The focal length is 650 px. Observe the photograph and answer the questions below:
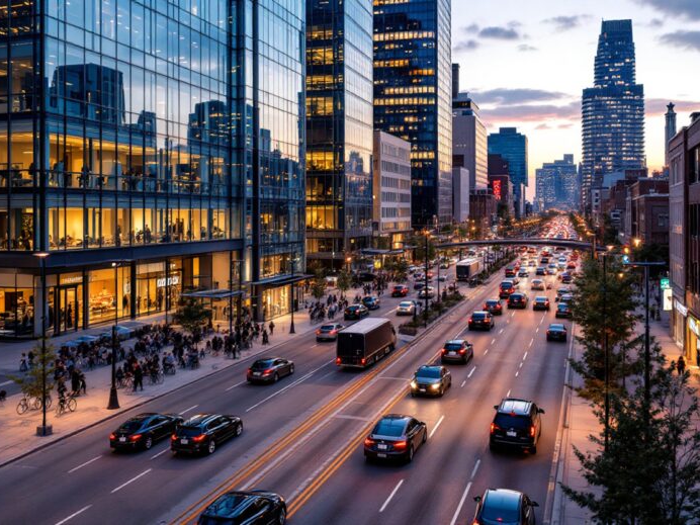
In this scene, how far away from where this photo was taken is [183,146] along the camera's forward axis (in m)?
63.9

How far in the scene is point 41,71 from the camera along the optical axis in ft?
160

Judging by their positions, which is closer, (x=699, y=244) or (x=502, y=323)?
(x=699, y=244)

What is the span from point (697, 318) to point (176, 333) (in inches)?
1529

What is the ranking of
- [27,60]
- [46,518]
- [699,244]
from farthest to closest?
[27,60] > [699,244] > [46,518]

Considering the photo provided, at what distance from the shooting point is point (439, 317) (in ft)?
226

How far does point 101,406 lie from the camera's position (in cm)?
3516

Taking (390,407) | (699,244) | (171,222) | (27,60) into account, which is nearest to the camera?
(390,407)

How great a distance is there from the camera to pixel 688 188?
147ft

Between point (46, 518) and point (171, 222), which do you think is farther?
point (171, 222)

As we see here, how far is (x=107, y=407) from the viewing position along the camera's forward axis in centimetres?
3453

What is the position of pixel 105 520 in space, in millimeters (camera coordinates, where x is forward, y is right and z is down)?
(20243, -7578, 8003)

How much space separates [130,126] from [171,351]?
20.3m

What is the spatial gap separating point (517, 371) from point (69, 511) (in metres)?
29.4

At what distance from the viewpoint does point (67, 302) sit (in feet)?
175

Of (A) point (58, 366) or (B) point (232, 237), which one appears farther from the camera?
(B) point (232, 237)

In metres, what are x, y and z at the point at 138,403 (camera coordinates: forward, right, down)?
(35.86, -11.65, 7.73)

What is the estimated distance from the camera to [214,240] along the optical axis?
225 feet

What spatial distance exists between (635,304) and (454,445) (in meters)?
12.5

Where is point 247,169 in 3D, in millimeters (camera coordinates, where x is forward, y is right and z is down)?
(72235, -11389, -10317)

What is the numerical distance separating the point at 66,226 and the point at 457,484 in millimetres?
39496

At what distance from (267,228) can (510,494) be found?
196 ft

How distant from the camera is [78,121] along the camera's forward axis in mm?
51452
